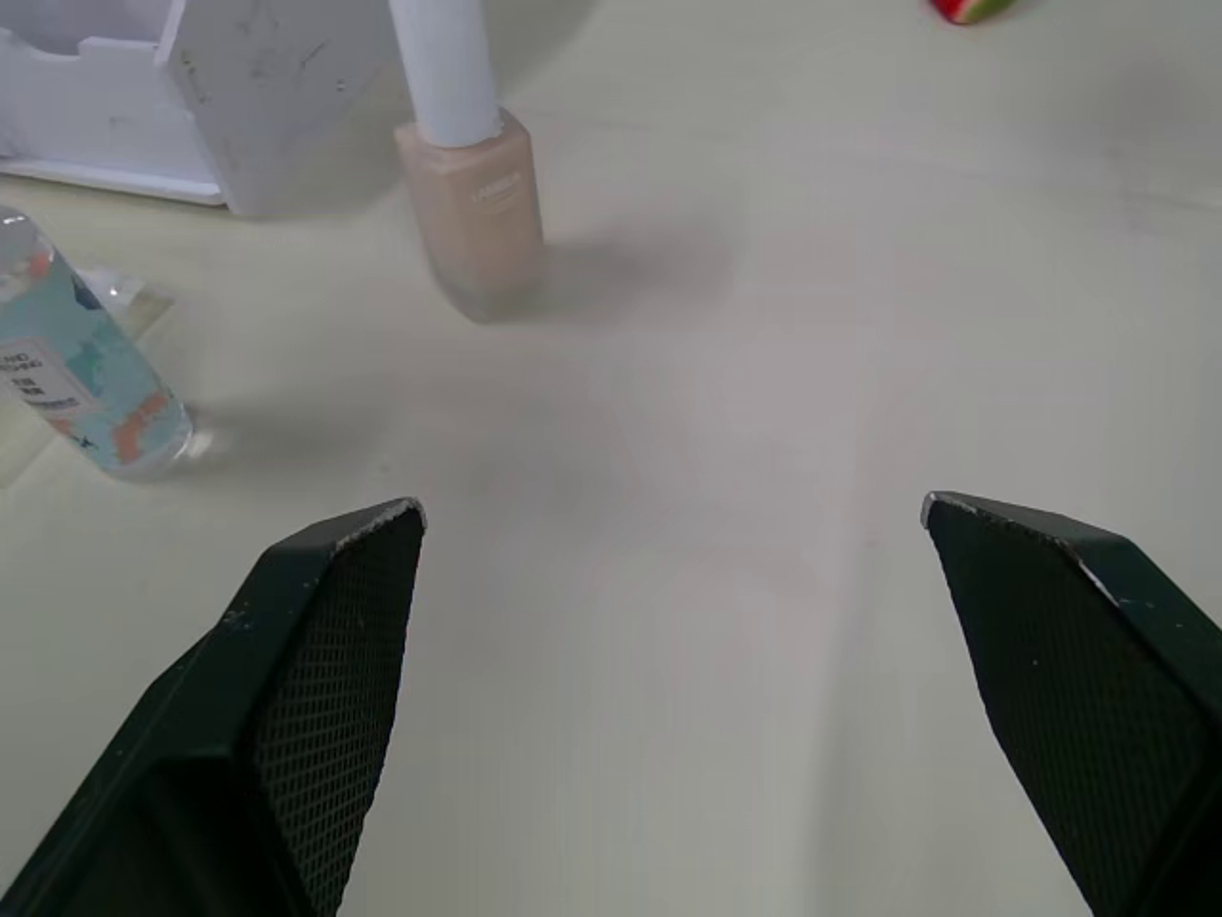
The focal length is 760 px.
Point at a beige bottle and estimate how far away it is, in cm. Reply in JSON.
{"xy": [468, 157], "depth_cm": 22.0}
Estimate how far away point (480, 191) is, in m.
0.227
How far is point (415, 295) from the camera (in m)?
0.273
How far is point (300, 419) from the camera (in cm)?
24.2
